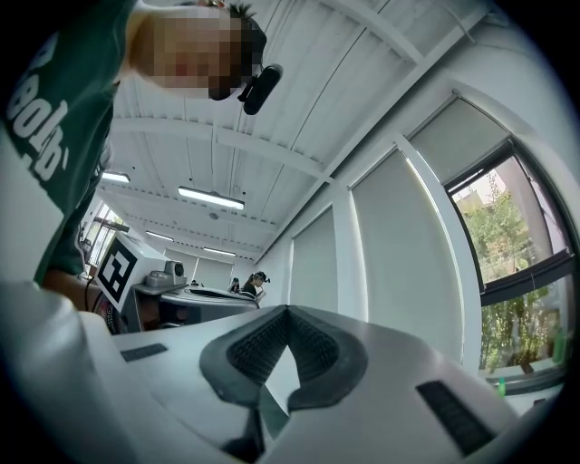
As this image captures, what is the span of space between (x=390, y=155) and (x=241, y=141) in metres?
1.64

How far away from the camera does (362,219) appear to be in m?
1.40

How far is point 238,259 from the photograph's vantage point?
13.734 ft

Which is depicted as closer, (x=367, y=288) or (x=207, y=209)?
(x=367, y=288)

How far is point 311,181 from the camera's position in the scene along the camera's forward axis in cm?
200.6

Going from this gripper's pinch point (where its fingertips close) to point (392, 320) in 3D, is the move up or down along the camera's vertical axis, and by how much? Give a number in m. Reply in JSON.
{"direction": "down", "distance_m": 0.605}

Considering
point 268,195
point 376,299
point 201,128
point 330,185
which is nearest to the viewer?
point 376,299

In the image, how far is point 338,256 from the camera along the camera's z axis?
137.4 cm

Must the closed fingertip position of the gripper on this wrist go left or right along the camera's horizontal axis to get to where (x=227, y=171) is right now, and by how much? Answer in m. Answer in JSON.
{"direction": "left", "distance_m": 0.982}

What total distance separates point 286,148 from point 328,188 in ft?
2.68

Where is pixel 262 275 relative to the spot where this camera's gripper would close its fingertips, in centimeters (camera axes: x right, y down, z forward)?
(-40.9, 55.0, 184.4)

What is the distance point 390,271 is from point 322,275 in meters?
0.91

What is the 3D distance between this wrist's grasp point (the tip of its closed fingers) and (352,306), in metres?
1.20

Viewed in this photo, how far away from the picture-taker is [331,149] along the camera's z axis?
151.5 centimetres

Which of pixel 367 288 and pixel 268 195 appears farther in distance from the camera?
pixel 268 195

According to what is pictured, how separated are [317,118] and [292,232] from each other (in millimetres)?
2031

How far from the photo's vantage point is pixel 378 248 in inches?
44.30

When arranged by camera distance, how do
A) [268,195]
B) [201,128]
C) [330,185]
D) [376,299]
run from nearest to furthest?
[376,299]
[201,128]
[330,185]
[268,195]

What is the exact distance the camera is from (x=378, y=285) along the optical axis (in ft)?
3.37

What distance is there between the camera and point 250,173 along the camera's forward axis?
6.415 ft

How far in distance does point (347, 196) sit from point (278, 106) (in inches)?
49.51

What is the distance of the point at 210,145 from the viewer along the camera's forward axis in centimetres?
150.2

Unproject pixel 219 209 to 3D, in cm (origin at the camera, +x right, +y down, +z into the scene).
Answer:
(-155.4, -53.5, 278.8)

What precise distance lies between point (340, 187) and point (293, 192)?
84.6 cm

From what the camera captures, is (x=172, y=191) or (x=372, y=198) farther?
(x=172, y=191)

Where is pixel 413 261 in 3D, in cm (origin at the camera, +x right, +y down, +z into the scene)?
(89.7, 19.9, 79.1)

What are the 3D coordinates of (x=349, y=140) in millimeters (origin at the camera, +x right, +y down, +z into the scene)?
(637, -1022, 1250)
